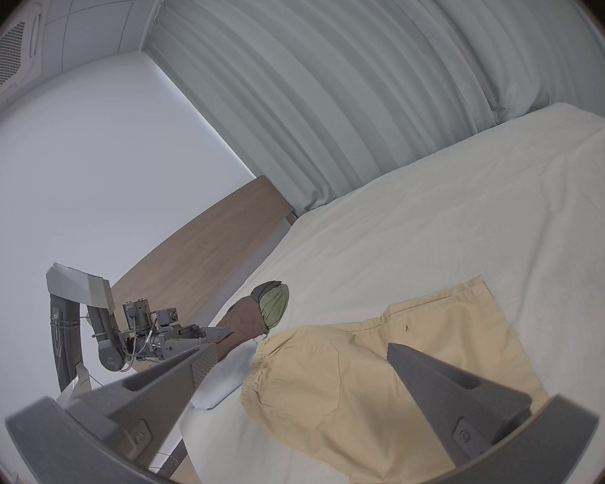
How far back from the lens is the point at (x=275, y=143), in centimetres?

Maybe 123.3 cm.

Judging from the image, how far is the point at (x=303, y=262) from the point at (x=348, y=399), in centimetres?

It's about 56.3 cm.

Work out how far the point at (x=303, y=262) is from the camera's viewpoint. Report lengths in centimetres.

I'd say 74.1 cm.

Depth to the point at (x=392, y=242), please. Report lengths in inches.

That's 18.4 in.

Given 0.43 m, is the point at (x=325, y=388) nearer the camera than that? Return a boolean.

true

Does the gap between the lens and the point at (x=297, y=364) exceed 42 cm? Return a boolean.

false

